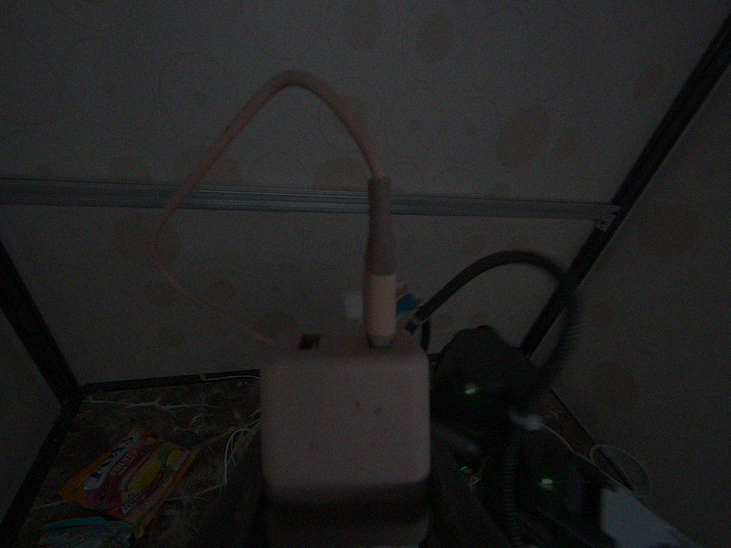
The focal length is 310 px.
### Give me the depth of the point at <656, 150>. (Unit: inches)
26.7 inches

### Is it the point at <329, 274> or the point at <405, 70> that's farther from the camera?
The point at <329, 274>

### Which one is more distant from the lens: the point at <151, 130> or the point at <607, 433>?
The point at <607, 433>

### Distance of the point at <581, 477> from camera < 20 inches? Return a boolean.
True

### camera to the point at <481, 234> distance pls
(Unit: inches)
28.1 inches

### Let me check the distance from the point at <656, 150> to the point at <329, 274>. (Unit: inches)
28.3 inches

